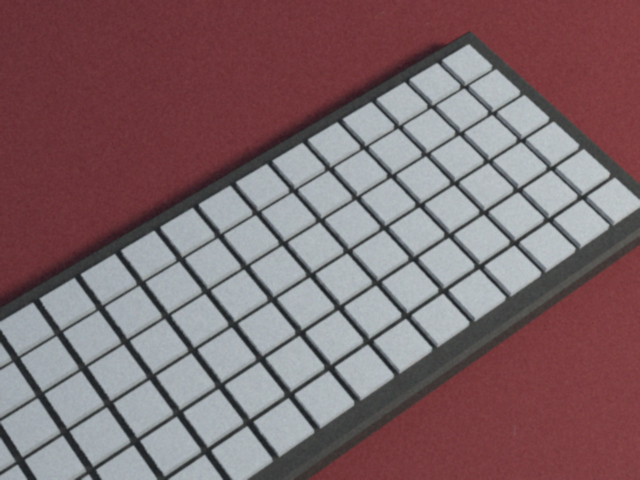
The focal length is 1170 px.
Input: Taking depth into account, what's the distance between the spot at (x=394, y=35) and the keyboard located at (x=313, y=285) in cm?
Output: ~15.6 cm
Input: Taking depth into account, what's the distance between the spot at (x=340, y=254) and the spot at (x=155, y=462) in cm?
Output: ~11.4 cm
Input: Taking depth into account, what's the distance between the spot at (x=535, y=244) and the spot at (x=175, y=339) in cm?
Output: ~15.1 cm
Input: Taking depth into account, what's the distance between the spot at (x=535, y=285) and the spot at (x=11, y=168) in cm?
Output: ~23.6 cm
